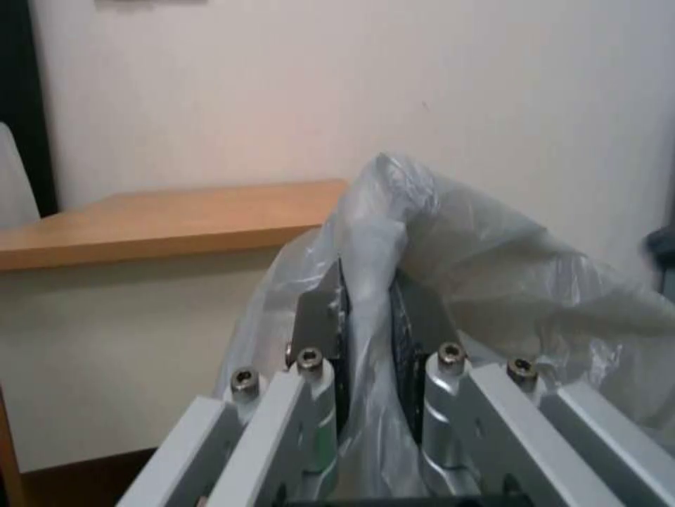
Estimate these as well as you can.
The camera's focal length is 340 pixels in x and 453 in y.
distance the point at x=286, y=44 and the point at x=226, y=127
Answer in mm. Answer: 153 mm
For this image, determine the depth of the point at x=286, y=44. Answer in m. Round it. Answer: 0.60 m
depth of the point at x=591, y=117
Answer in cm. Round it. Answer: 78 cm
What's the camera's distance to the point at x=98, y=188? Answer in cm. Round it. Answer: 59 cm
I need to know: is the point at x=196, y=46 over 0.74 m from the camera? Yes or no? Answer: No
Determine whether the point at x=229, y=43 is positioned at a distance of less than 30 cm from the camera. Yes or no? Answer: No
